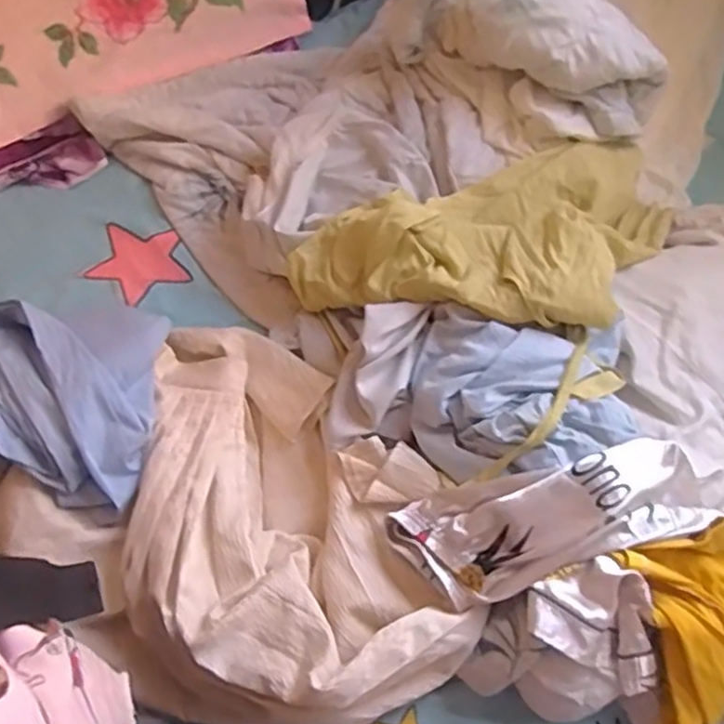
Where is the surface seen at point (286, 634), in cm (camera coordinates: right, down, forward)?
(-7.1, 25.7, 67.5)

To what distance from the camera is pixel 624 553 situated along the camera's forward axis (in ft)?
2.198

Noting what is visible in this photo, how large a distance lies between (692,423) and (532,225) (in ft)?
0.913

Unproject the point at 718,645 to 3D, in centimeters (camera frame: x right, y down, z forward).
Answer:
(32.6, 25.9, 66.6)

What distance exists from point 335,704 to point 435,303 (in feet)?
1.396

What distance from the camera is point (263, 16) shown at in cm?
109.1

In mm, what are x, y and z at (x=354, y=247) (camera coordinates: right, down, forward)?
(-9, -132, 835)

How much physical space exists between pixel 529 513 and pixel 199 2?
855mm

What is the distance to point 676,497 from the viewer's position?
0.718 metres

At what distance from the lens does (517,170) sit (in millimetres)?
907

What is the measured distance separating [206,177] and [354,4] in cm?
38.9

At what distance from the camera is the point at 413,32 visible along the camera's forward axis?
0.942 metres

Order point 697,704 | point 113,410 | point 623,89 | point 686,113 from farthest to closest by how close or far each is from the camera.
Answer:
point 686,113 → point 623,89 → point 113,410 → point 697,704

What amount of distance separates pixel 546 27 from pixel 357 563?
0.656 metres

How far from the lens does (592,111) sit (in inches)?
35.69

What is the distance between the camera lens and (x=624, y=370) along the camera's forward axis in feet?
2.713

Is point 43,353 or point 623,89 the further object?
point 623,89

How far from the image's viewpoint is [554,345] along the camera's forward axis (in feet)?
2.534

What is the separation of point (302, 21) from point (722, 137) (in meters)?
0.672

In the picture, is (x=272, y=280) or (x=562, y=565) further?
(x=272, y=280)

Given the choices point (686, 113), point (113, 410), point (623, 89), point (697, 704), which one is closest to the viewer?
point (697, 704)

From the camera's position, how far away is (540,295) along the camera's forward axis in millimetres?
764
